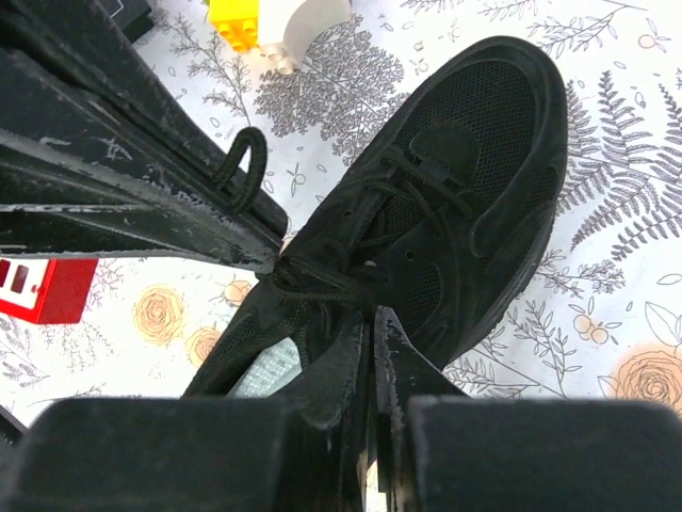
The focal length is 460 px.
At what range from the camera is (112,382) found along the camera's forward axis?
305 mm

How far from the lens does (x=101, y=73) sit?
0.102 m

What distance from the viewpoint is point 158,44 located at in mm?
328

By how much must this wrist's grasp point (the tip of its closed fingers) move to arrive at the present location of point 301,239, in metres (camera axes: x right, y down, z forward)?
(-0.027, -0.027, 0.048)

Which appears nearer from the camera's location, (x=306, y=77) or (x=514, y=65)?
(x=514, y=65)

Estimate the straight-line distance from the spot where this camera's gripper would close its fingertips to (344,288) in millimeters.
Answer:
20

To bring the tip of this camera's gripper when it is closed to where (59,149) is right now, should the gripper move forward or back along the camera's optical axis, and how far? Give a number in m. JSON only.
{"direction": "back", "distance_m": 0.054}

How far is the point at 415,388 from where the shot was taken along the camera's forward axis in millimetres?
82

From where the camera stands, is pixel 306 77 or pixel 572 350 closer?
pixel 572 350

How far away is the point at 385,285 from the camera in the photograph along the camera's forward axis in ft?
0.583

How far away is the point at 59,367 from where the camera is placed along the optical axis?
31.7 cm

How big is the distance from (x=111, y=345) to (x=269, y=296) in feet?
0.610

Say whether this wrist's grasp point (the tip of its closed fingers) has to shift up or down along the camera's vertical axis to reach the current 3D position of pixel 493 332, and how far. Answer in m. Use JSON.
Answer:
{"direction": "down", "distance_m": 0.022}

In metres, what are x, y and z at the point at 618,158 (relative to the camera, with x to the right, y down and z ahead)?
(0.151, -0.053, 0.239)

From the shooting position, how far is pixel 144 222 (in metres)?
0.130

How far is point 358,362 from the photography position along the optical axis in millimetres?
98

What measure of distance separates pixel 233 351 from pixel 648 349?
8.07 inches

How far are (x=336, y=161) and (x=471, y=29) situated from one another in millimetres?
113

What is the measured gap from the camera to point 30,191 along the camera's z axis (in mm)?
117

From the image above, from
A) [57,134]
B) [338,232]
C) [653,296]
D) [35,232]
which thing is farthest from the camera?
[653,296]

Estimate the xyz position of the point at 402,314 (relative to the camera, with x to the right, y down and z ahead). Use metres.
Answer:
(0.025, 0.023, 0.181)

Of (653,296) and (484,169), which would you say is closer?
(484,169)

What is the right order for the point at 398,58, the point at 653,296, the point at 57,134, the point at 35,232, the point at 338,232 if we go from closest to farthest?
the point at 57,134 → the point at 35,232 → the point at 338,232 → the point at 653,296 → the point at 398,58

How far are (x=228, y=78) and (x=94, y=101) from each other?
8.87 inches

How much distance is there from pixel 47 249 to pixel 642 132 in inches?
10.79

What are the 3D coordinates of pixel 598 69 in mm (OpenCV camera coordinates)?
(145, -105, 248)

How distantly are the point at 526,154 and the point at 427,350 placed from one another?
9.5 cm
